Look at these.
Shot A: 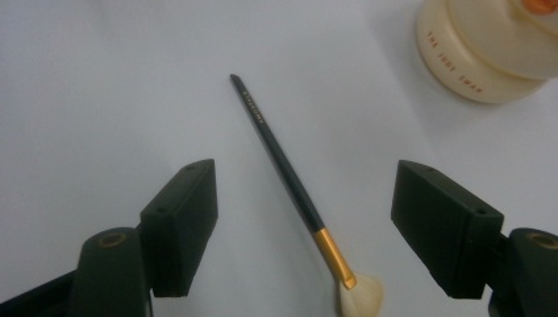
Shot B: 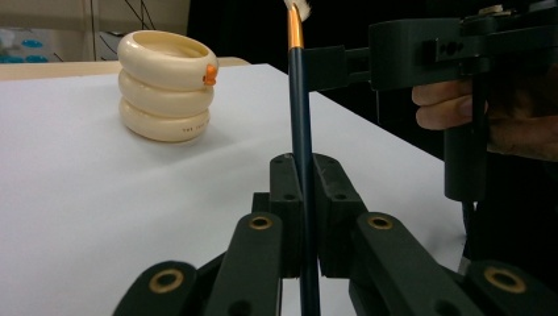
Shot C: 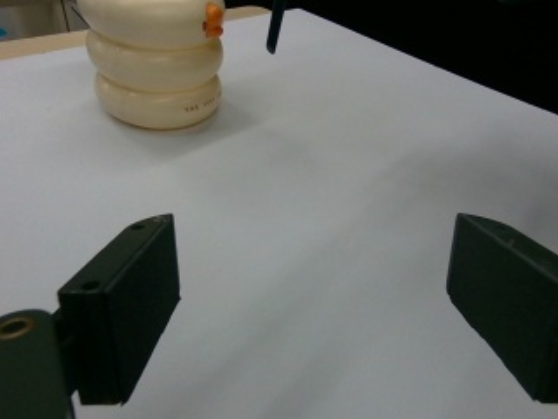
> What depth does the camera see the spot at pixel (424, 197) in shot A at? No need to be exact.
8 cm.
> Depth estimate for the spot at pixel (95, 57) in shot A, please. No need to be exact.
17 cm.
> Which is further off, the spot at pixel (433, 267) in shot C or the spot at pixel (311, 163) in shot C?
The spot at pixel (311, 163) in shot C.
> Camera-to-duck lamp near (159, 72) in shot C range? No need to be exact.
27 cm.
